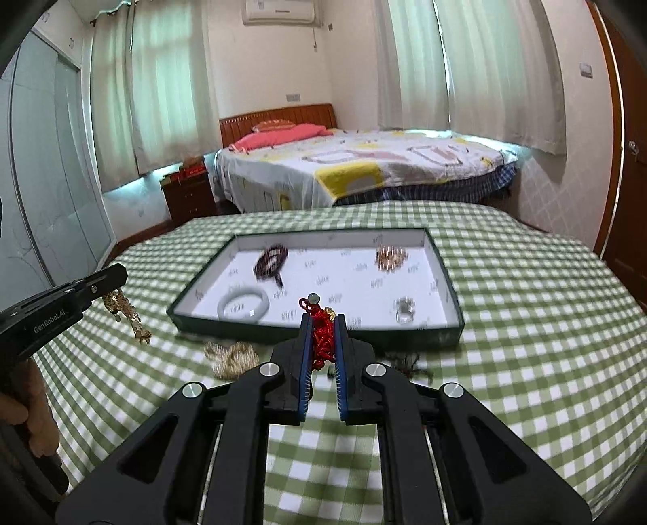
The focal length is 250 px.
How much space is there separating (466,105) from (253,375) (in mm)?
1928

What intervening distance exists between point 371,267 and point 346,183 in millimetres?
414

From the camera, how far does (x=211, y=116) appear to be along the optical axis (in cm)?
200.4

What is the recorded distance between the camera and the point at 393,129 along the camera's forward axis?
6.569 ft

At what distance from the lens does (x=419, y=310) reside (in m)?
0.27

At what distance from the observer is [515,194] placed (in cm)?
130.0

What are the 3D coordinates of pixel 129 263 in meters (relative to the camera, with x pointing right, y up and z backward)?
(-0.487, -0.009, -0.486)

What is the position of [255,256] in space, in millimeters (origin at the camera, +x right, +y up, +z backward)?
(-118, 6, -424)

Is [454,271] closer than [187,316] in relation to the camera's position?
No

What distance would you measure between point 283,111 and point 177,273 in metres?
2.65

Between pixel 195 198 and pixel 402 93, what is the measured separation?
206.0cm

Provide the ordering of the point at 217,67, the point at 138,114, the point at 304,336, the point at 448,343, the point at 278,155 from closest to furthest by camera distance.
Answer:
the point at 304,336, the point at 448,343, the point at 278,155, the point at 138,114, the point at 217,67

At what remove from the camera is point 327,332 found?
11.5 cm

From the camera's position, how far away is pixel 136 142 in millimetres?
1689

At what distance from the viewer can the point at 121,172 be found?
1.71m

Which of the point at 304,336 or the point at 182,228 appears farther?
the point at 182,228

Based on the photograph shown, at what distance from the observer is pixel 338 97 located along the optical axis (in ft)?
8.31
